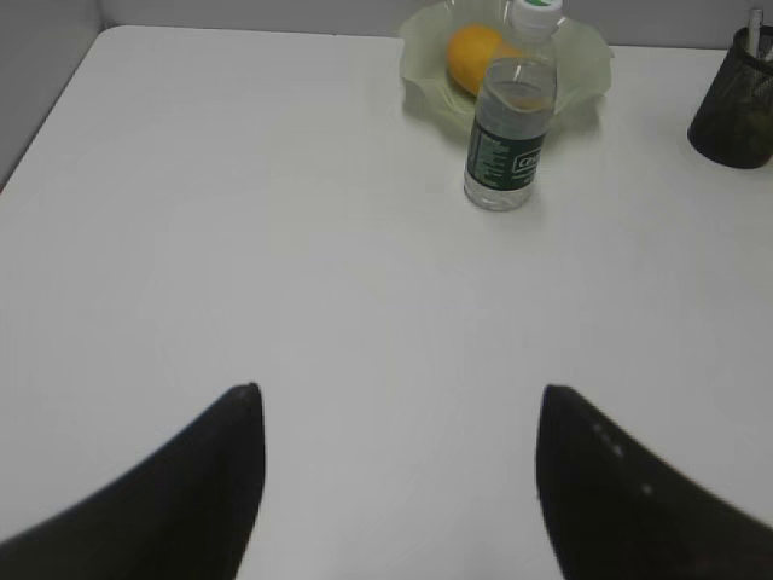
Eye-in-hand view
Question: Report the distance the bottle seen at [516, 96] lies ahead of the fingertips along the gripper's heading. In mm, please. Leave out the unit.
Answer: 350

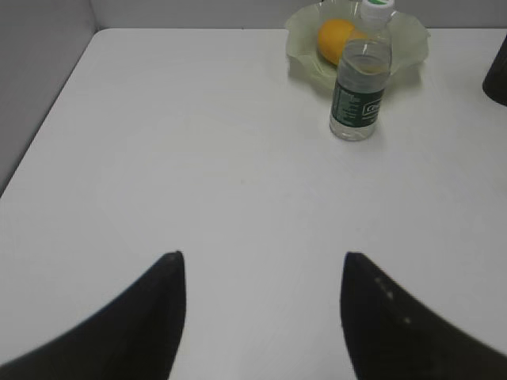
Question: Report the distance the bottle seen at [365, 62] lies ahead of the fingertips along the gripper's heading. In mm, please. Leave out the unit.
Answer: 343

